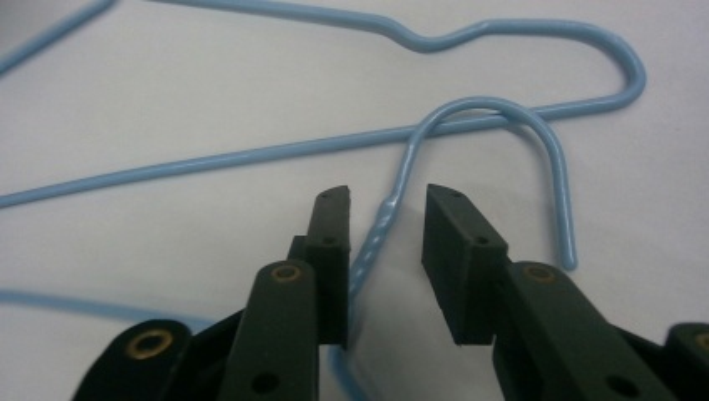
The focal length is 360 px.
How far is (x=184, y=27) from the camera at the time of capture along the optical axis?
162 mm

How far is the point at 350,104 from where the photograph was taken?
0.447 feet

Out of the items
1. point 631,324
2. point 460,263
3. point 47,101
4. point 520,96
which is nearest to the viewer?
point 460,263

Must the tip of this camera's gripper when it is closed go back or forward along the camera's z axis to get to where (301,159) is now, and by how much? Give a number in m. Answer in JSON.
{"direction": "forward", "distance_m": 0.022}

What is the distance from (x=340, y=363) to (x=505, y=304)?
0.07 metres

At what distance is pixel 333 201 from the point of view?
0.295ft

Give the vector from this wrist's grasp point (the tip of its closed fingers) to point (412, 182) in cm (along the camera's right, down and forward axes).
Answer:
(1.1, -1.5, 1.3)

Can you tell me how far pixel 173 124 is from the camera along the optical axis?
15.0cm

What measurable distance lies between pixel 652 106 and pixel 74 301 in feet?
0.71

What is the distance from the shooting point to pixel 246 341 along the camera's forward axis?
2.18 inches

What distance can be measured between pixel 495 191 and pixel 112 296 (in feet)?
0.47

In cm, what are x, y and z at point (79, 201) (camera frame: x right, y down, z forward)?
(-11.4, 0.0, 15.0)

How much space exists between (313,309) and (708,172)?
4.94 inches

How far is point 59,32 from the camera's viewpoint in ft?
0.57

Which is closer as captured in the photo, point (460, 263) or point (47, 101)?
point (460, 263)

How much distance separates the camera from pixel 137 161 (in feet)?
0.49

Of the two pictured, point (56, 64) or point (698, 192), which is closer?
point (698, 192)

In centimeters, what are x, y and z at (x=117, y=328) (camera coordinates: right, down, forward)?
(-8.6, 4.7, 13.2)

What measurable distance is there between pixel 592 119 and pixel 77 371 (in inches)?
7.90

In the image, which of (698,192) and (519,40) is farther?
(519,40)

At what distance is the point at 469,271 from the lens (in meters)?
0.07

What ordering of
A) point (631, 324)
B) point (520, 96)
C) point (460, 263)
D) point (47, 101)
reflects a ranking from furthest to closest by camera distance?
point (47, 101) → point (520, 96) → point (631, 324) → point (460, 263)

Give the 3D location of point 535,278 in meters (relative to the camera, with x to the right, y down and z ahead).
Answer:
(0.034, 0.014, 0.066)

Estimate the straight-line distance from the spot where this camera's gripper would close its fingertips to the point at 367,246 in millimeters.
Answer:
12

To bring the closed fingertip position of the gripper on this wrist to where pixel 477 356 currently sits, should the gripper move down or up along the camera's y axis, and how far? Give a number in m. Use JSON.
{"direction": "down", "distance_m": 0.038}

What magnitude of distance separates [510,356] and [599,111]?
3.70 inches

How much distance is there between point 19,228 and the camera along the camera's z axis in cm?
15.2
